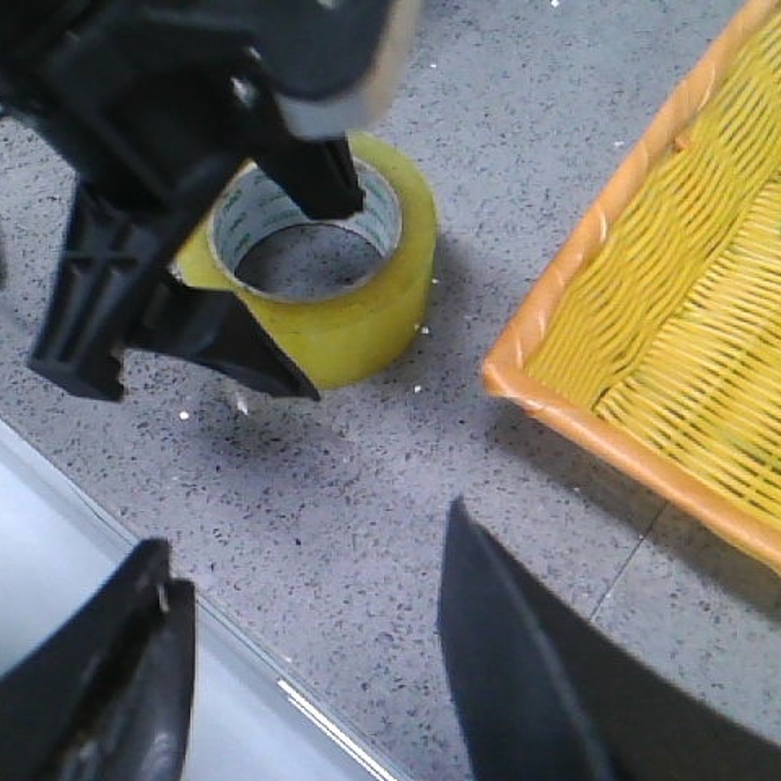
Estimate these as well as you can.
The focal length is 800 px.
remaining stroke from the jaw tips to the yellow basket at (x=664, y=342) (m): 0.223
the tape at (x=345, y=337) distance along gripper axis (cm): 20.3
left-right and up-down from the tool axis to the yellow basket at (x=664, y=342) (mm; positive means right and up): [149, -36]
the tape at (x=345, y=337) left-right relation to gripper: right
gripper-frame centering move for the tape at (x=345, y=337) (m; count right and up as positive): [0.015, -0.027]
